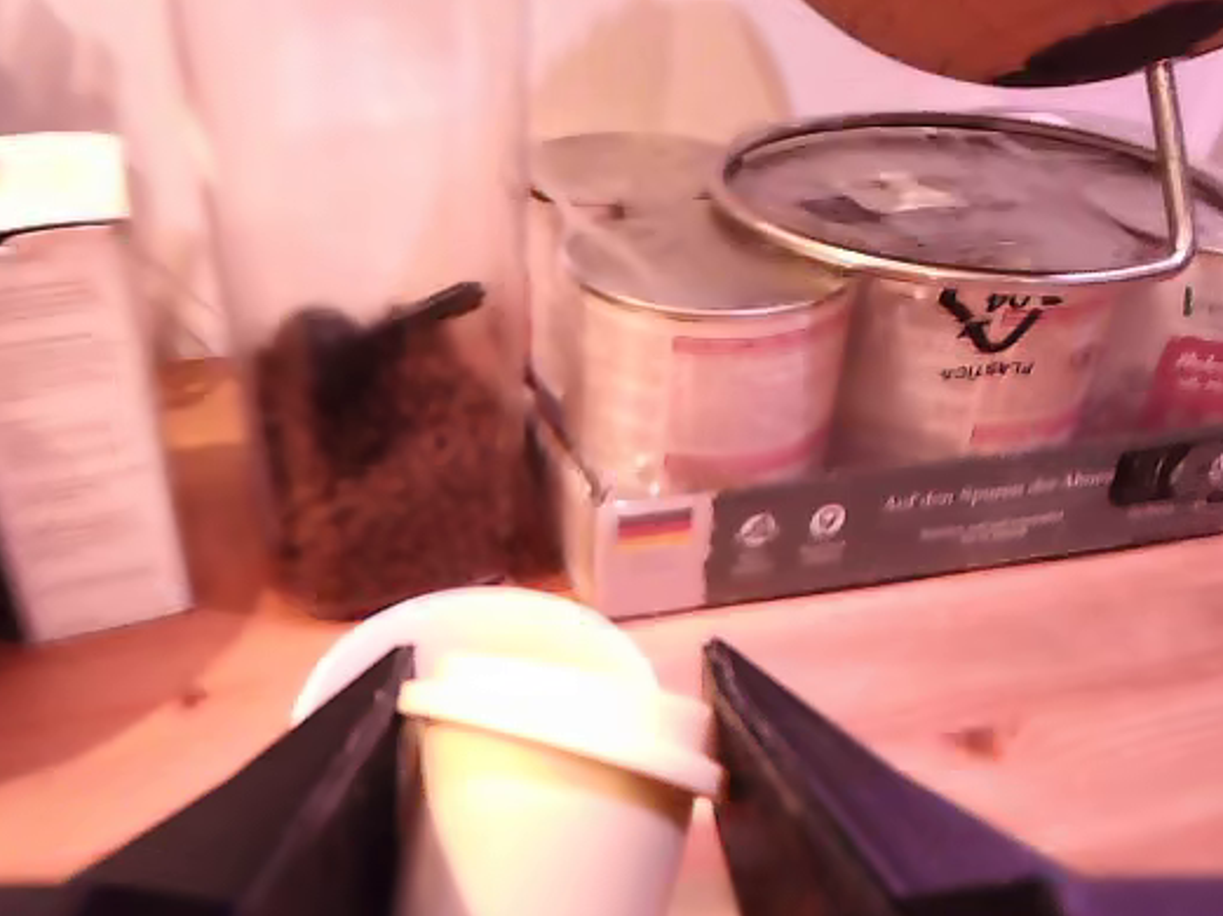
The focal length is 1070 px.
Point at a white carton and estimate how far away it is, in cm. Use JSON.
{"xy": [22, 250], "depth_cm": 30.5}
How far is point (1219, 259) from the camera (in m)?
0.359
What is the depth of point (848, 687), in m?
0.352
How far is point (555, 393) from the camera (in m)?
0.393
